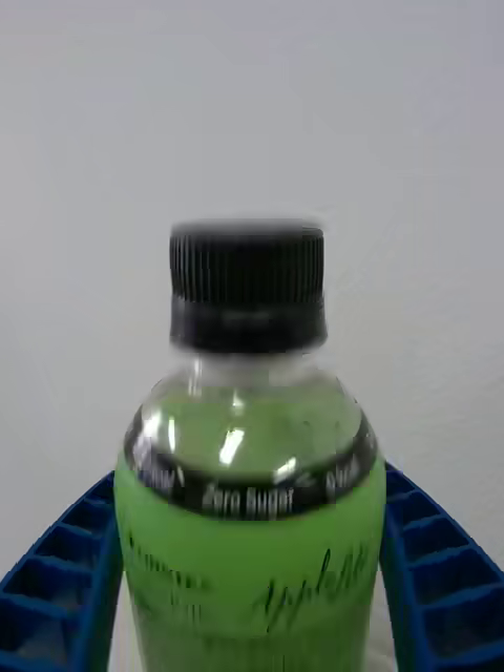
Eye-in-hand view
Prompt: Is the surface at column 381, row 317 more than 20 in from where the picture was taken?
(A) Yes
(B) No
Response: (B)

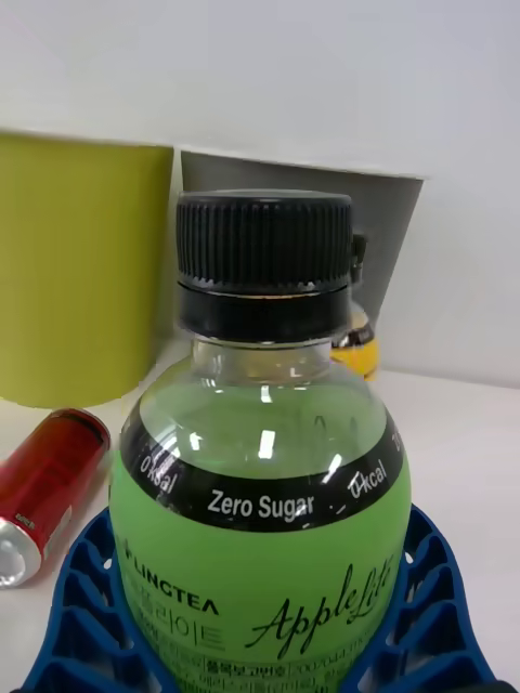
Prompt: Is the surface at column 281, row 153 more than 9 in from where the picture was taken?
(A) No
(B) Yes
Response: (B)

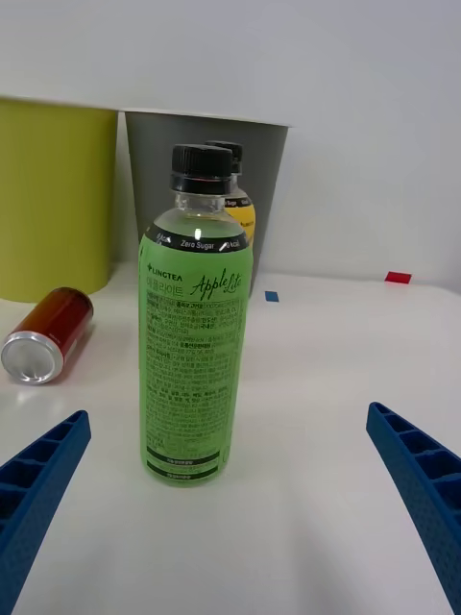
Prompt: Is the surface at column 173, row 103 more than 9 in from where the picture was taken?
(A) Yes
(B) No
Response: (A)

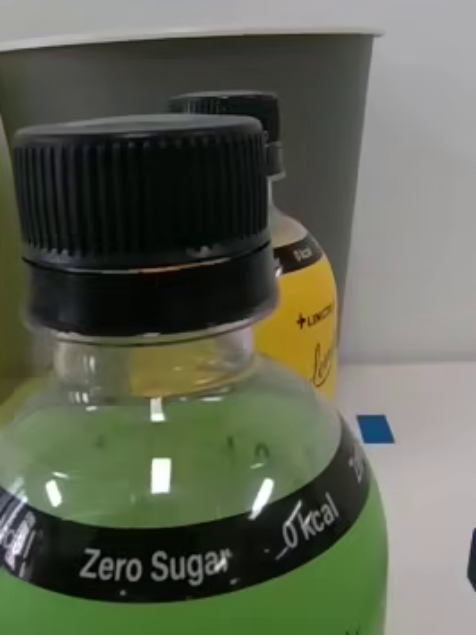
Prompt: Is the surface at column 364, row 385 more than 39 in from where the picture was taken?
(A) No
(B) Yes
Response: (A)

